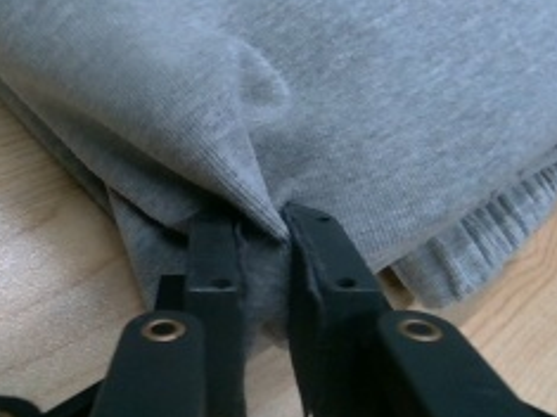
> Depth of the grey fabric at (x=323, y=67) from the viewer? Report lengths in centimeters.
10.9
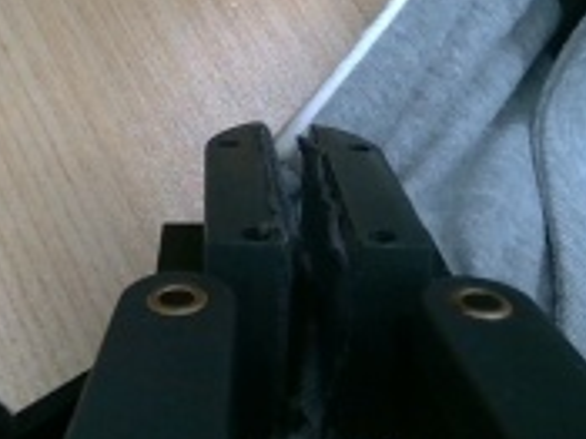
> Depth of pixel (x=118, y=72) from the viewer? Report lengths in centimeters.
13.2
